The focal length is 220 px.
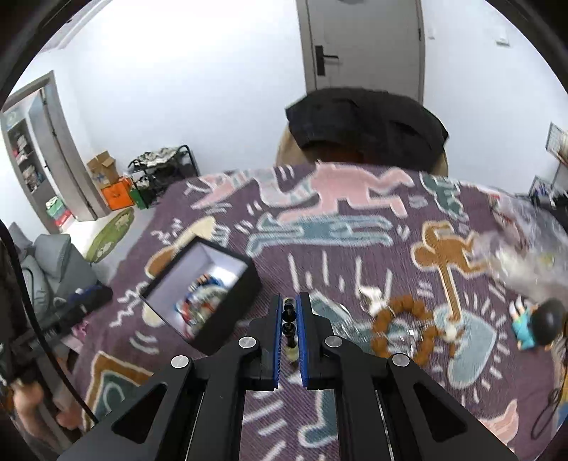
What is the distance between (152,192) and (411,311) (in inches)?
86.67

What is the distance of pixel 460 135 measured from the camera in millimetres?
825

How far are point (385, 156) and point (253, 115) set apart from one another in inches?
49.82

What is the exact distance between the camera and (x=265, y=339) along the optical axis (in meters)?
0.08

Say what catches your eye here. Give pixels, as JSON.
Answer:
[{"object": "dark bead bracelet", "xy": [289, 321]}]

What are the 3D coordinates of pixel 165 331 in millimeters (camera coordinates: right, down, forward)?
(-162, 115, 242)

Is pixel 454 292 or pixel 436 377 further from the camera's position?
pixel 454 292

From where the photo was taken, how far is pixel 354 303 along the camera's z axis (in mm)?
248

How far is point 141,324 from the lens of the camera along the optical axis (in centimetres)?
24.8

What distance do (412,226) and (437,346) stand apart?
0.20 m

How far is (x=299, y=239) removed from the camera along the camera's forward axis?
0.33 m

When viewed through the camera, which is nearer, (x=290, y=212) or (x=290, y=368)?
(x=290, y=368)

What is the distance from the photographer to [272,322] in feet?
0.29

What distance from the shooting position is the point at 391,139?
0.49 m

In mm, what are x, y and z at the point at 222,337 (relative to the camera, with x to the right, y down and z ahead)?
(-74, 105, 223)

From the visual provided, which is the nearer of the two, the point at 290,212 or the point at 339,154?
the point at 290,212

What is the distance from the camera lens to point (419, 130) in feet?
1.48

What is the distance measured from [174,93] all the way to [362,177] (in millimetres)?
1699
